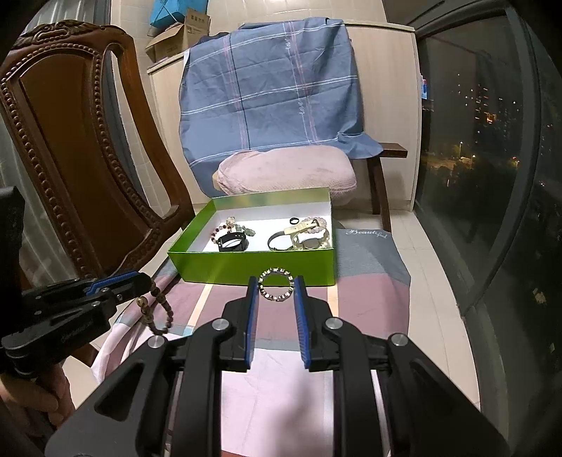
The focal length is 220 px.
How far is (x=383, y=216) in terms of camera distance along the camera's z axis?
939 mm

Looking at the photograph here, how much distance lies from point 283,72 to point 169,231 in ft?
3.023

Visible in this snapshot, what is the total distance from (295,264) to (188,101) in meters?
1.097

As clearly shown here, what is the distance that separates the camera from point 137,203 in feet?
1.086

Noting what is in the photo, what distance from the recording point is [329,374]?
0.200 metres

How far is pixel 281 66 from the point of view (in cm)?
83.4

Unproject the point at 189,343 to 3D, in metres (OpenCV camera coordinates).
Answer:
(-0.033, 0.043, 0.068)

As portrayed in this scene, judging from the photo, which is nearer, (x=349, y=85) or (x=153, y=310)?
(x=153, y=310)

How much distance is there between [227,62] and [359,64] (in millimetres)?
661

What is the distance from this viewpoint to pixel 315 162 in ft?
1.879

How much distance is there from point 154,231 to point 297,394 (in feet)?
1.170

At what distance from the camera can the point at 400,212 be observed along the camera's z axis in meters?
1.181

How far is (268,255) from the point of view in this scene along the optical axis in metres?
0.295

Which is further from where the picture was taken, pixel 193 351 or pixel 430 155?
pixel 430 155

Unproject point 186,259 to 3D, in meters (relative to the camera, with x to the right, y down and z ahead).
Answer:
(-0.150, 0.051, 0.333)

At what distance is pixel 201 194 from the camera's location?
4.647 feet

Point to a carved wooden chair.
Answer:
(70, 141)

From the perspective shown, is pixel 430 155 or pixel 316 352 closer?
pixel 316 352
